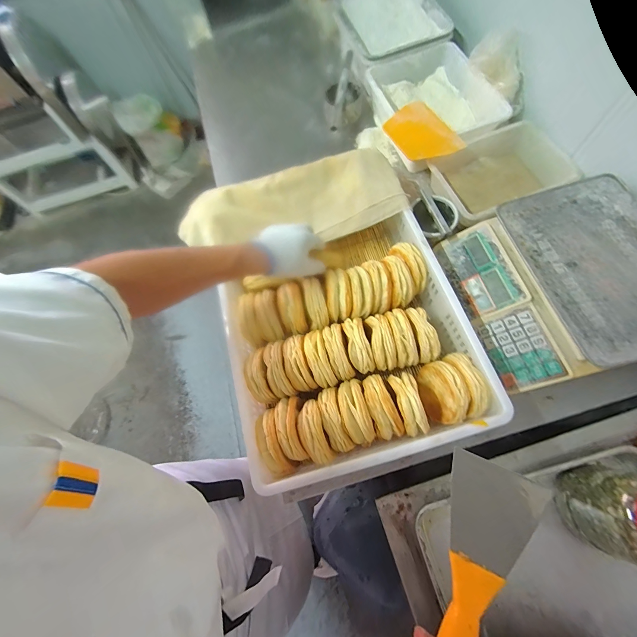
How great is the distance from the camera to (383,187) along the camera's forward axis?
0.622m

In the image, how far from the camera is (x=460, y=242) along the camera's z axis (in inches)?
24.89

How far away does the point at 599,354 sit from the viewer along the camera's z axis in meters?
0.467

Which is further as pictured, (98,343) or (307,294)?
(307,294)

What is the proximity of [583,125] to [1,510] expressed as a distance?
2.038 metres

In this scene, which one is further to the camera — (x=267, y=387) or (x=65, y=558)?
(x=267, y=387)

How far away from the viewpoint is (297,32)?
1.314m

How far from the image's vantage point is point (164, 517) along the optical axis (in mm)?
284

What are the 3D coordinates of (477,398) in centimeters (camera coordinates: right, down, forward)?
(26.1, 13.1, 47.9)

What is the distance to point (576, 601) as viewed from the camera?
1.553ft

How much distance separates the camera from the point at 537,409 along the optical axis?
560mm

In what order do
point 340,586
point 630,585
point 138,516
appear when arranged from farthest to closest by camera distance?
1. point 340,586
2. point 630,585
3. point 138,516

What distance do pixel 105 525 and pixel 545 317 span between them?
68.0 cm

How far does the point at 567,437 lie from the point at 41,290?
2.731 ft

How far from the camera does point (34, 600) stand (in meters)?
0.179

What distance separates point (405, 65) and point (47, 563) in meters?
1.236

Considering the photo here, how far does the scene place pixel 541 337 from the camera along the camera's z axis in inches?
20.56

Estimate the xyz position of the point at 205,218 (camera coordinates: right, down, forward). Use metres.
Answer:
(-0.248, -0.218, 0.638)

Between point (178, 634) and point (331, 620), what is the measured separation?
1332 millimetres

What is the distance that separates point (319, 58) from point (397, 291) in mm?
1048

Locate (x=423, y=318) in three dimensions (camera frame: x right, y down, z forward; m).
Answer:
(0.190, 0.000, 0.528)

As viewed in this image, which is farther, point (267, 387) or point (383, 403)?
point (267, 387)

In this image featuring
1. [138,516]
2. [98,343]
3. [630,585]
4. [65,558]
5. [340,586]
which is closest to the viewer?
[65,558]
